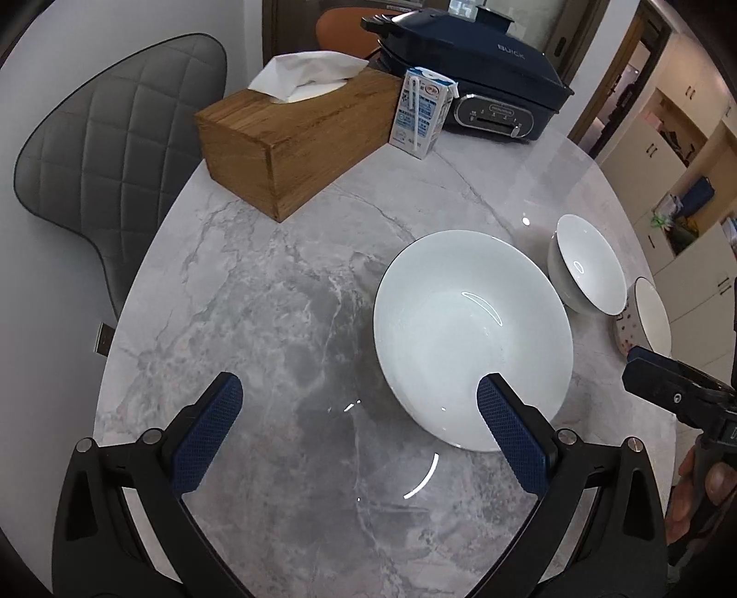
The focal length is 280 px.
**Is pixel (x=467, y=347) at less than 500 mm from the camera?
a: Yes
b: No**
a: Yes

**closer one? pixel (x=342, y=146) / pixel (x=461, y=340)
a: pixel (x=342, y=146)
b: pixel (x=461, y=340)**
b: pixel (x=461, y=340)

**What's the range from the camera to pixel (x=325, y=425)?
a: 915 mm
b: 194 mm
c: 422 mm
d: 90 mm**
b: 194 mm

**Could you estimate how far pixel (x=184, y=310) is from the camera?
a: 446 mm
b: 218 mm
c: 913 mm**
b: 218 mm

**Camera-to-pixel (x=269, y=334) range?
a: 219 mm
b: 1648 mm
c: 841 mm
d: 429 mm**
a: 219 mm

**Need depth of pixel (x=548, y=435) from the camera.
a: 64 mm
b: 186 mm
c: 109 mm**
a: 64 mm

